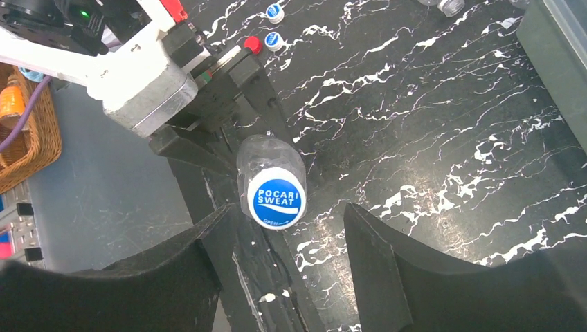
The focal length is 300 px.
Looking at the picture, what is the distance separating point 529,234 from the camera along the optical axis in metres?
0.390

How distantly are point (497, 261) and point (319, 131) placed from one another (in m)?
0.313

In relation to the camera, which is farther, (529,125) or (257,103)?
(529,125)

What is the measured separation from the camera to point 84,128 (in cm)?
66.8

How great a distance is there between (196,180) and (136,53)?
1.407 feet

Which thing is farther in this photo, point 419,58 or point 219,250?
point 419,58

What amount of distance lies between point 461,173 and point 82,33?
461 millimetres

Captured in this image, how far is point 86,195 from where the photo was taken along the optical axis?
63.9 cm

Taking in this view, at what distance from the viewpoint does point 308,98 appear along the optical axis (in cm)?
51.2

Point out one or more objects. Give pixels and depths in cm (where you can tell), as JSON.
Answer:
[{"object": "red cap", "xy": [254, 43]}, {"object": "blue-and-white cap", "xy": [277, 198], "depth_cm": 15.1}]

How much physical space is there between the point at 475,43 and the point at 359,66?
0.561ft

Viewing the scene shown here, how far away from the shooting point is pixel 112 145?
635 mm

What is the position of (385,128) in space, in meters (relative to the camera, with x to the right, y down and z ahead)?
(0.141, -0.062, 0.465)

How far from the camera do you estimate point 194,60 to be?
158 millimetres

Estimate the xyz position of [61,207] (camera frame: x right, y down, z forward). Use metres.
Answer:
(-0.516, 0.084, 0.658)

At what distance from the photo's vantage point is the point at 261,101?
0.228 m

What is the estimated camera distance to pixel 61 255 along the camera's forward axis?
0.638 meters

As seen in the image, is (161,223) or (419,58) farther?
(161,223)
